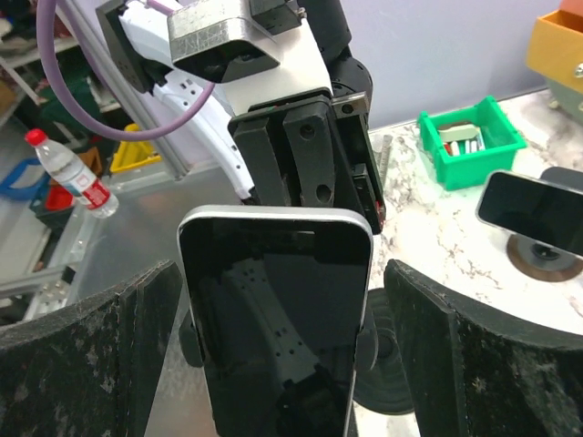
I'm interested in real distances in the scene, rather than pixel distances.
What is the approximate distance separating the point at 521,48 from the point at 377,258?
0.518m

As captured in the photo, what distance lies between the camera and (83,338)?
0.082m

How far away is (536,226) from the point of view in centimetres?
44.1

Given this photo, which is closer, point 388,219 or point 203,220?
point 203,220

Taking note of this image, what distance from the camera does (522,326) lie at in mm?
77

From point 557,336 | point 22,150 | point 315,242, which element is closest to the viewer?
point 557,336

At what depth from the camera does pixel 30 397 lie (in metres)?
0.066

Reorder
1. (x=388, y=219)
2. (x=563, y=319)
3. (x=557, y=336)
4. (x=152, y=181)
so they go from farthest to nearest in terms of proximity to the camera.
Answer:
(x=152, y=181), (x=388, y=219), (x=563, y=319), (x=557, y=336)

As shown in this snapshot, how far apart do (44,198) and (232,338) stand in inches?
98.79

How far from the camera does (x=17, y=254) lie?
7.531ft

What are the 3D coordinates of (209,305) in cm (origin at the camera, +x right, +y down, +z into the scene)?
(-3.4, 3.3, 14.1)

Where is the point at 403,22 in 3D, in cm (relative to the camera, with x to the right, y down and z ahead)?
(19.8, -36.2, 64.4)

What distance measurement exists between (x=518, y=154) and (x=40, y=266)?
261.4cm

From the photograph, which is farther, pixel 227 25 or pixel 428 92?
pixel 428 92

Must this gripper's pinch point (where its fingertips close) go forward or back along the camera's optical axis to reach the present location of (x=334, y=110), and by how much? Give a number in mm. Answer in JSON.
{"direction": "forward", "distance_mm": 36}

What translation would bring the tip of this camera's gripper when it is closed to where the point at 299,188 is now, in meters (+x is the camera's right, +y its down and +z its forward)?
(0.009, -0.038, 0.053)

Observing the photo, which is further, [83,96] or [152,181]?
[83,96]

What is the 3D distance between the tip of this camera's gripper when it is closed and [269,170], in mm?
64

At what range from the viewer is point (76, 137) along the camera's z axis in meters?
2.573

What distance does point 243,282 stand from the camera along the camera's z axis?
13.4 cm

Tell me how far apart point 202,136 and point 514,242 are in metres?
0.469

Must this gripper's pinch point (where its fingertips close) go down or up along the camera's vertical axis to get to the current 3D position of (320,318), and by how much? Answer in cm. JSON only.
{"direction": "down", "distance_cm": 1.9}

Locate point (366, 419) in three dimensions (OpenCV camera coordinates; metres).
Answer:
(0.088, 0.241, 0.431)

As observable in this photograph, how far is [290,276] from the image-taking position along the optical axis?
0.431ft

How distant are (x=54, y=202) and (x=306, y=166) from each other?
241.0cm

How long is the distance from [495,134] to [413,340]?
24.02 inches

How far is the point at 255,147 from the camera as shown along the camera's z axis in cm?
18.9
